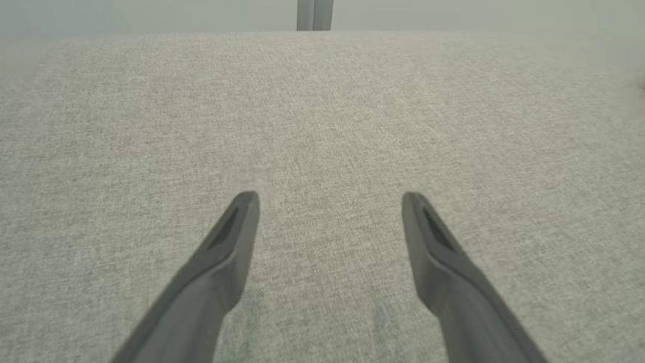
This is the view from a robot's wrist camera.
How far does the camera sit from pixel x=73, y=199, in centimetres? 14.4 cm
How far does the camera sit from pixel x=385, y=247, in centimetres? 14.4 cm
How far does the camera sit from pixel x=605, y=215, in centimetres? 17.3 cm
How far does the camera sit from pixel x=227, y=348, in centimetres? 11.0 cm
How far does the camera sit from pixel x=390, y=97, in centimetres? 23.0 cm
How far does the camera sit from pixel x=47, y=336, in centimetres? 10.5 cm
